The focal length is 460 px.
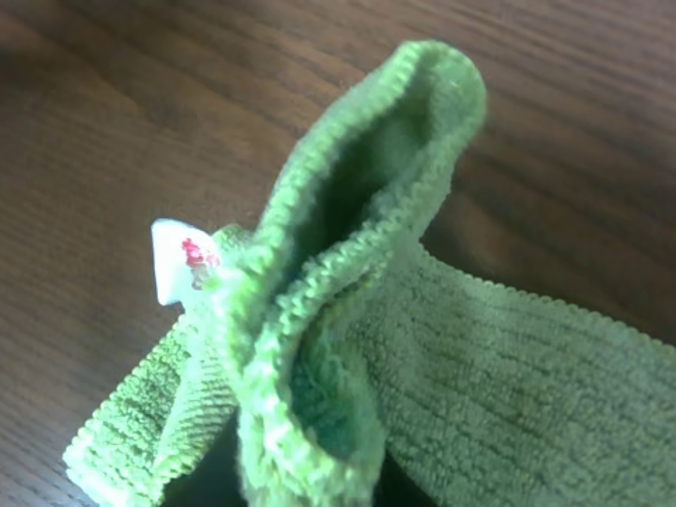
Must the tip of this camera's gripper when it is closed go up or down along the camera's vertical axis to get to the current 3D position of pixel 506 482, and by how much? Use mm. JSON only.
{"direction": "down", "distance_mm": 27}

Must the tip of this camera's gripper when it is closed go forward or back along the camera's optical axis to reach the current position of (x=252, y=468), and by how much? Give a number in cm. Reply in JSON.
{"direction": "back", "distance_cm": 3.3}

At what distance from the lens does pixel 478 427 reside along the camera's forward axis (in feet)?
0.43

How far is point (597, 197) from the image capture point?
6.57 inches

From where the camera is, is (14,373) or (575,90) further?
(575,90)

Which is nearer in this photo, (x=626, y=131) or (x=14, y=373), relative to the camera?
(x=14, y=373)

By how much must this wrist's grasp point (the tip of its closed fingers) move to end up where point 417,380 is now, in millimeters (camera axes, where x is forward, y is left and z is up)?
(37, -32, -1)

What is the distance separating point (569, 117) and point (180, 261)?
147mm

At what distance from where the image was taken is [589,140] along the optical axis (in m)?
0.17

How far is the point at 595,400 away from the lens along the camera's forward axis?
13.4 cm

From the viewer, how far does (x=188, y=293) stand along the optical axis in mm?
140

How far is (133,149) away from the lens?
160 millimetres

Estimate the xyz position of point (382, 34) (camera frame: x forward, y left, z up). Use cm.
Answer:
(17.8, -1.7, 8.5)

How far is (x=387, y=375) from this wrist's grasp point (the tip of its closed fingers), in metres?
0.04

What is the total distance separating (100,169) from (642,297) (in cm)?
19.0

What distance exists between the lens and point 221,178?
0.523ft

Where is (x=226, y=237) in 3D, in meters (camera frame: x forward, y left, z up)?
(0.151, 0.038, 0.005)

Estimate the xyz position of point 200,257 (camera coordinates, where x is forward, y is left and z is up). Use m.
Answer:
(0.142, 0.044, -0.001)

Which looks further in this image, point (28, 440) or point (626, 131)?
point (626, 131)

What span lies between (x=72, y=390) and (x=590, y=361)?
0.16m

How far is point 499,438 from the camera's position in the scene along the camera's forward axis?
0.426ft

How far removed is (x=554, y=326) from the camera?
0.461ft

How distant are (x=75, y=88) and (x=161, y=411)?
0.13m

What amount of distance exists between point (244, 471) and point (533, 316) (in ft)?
0.35

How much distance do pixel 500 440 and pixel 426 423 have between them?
0.068ft
